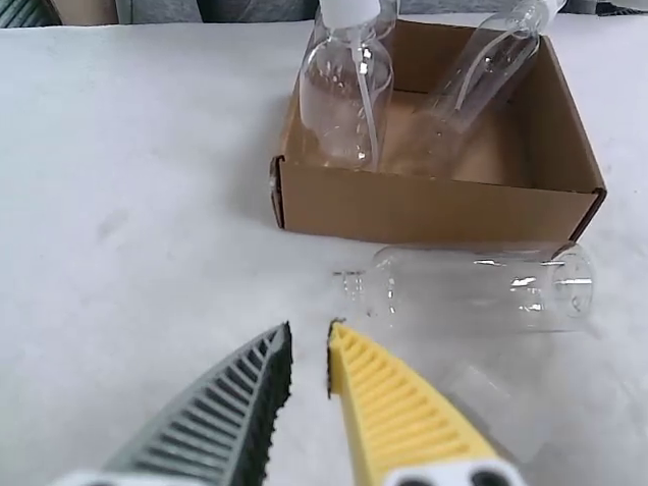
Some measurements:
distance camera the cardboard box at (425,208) That's 217 millimetres.
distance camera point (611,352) That's 203 millimetres.
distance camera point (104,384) That's 190 millimetres.
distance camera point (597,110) That's 320 millimetres.
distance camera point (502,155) That's 288 millimetres.
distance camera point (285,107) That's 317 millimetres.
